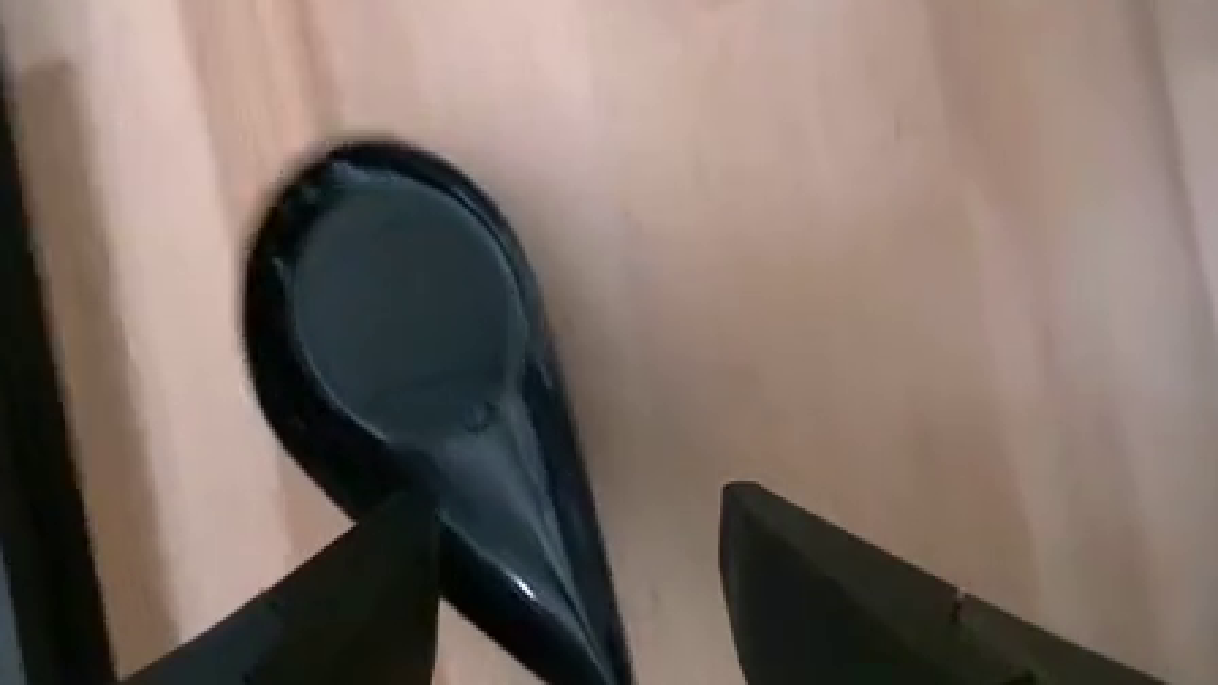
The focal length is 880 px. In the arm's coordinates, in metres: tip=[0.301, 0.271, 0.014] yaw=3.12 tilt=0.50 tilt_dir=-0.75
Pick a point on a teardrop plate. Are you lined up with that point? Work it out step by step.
Teardrop plate: pixel (420, 411)
Going straight down, the gripper lands at: (605, 520)
Error right in the image ~ -0.029 m
Error up in the image ~ 0.013 m
Image right, in the arm's axes = (cos(yaw), sin(yaw)) = (cos(3.12), sin(3.12)) = (-1.000, 0.022)
Image up, in the arm's axes = (-sin(yaw), cos(yaw)) = (-0.022, -1.000)
Move = error right * image right + error up * image up = -0.029 * (-1.000, 0.022) + 0.013 * (-0.022, -1.000) = (0.029, -0.014) m
Target = tip + move = (0.301, 0.271) + (0.029, -0.014) = (0.330, 0.257) m
Length of the move = sqrt(0.029**2 + (-0.014)**2) = 0.032 m
Lined up (within 0.02 m)? 0.032 >= 0.02, so no
